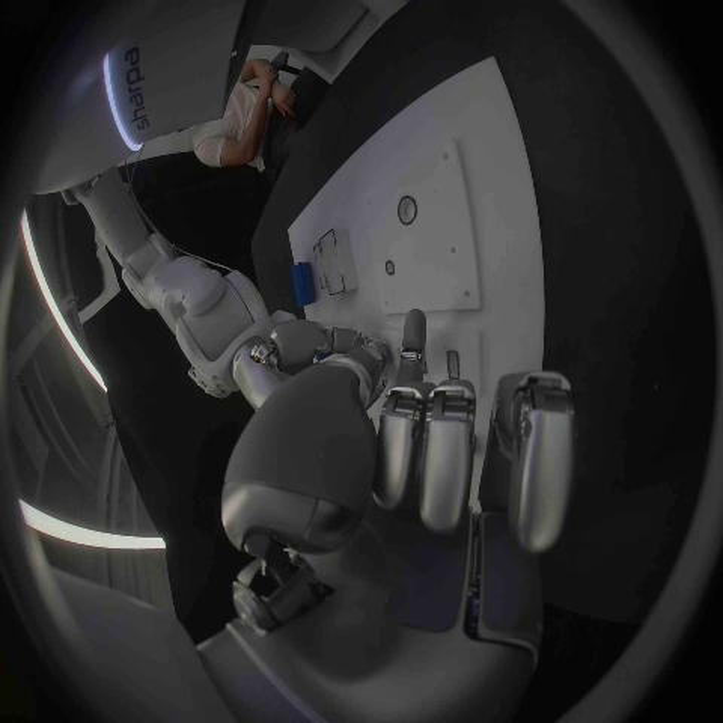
Query: Find the depth of the spot at 469,247.
Result: Roughly 136 millimeters from the viewpoint.
Query: What is the distance between the spot at 469,247 and the spot at 321,258, measured point to point?
Result: About 203 millimeters, straight-line.
Query: What depth would a depth sensor at the camera report for the spot at 386,208?
Result: Its depth is about 179 millimeters.
